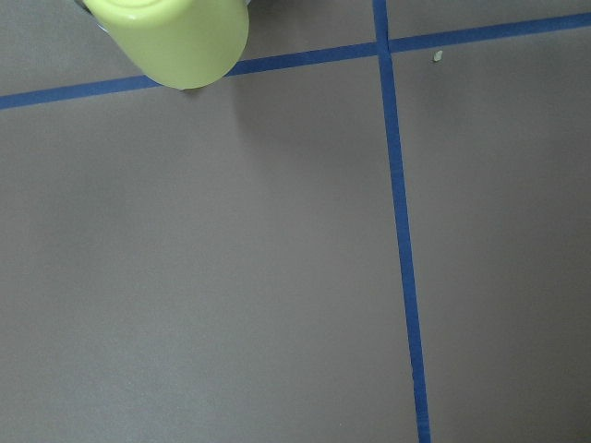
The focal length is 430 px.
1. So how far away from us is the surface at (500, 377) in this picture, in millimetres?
346 millimetres
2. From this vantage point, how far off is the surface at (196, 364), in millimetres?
356 millimetres
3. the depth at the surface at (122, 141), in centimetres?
34 centimetres
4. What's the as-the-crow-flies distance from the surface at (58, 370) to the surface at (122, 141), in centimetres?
20 centimetres
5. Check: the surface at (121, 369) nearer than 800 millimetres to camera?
yes
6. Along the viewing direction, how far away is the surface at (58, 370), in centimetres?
36 centimetres
